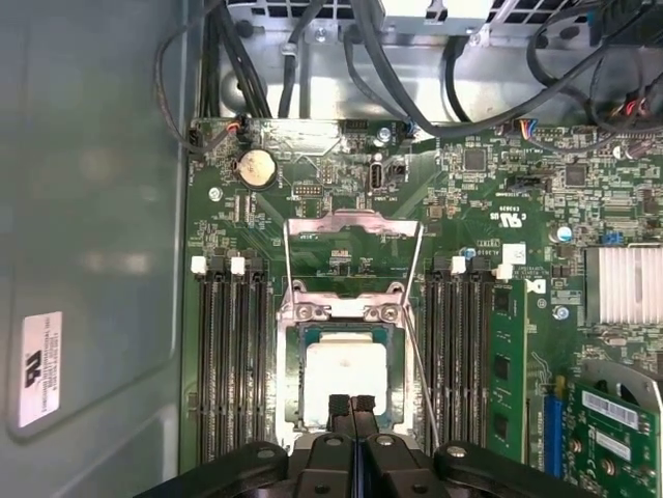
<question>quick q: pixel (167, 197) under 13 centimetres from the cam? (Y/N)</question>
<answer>N</answer>
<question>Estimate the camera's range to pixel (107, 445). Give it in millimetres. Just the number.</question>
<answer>155</answer>
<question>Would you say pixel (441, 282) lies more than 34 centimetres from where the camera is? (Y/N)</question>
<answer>N</answer>
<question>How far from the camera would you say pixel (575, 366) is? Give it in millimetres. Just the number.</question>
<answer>229</answer>
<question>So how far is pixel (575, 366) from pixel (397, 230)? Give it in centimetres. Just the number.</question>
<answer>13</answer>
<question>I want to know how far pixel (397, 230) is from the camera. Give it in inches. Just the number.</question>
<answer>9</answer>
